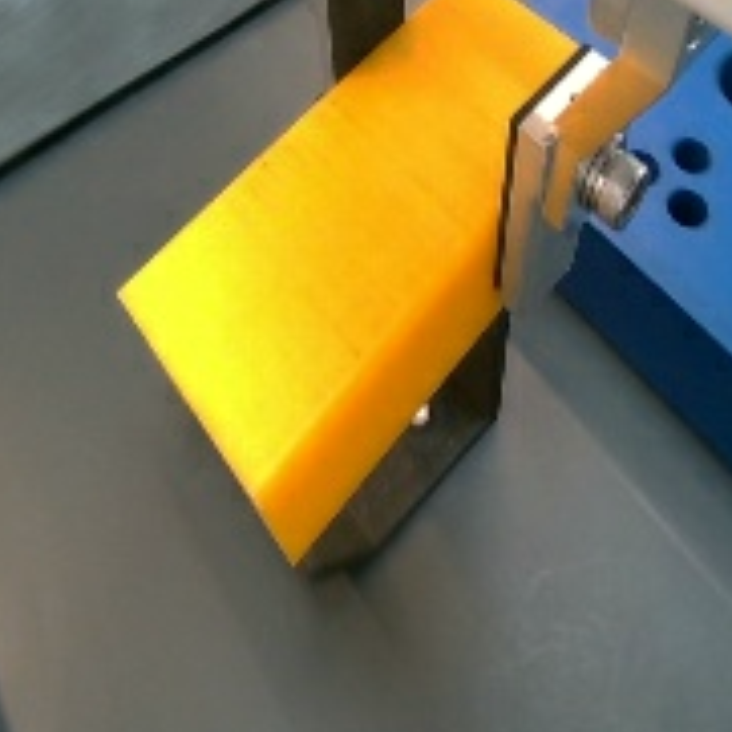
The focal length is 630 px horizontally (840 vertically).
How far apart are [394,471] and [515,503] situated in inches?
2.16

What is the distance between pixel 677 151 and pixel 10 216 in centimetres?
37.3

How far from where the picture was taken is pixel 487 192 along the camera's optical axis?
135 mm

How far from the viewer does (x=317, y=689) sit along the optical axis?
25.9 centimetres

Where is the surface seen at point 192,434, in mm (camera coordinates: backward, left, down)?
(-311, 82, 24)

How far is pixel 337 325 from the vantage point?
0.414 feet

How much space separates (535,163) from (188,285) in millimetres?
72

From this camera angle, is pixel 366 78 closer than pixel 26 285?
Yes

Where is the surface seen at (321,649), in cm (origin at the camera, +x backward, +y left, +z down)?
(-26.5, 1.8, 8.6)

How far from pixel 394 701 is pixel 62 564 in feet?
0.501

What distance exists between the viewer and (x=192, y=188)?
1.238 feet

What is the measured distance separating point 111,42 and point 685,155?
0.347 meters

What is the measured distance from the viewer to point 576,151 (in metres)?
0.108

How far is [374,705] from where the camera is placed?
0.833ft

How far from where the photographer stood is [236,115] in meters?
0.399

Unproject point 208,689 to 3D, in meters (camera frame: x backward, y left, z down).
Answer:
(-0.263, 0.062, 0.097)

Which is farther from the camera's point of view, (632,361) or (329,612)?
(632,361)

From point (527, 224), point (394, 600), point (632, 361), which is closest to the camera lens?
point (527, 224)

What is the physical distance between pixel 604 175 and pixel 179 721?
0.755ft

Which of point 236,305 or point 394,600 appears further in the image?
point 394,600

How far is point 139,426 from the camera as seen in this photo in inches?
12.41

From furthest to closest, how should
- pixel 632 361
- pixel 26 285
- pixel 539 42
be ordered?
pixel 26 285 > pixel 632 361 > pixel 539 42

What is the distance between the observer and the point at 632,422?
0.289 metres
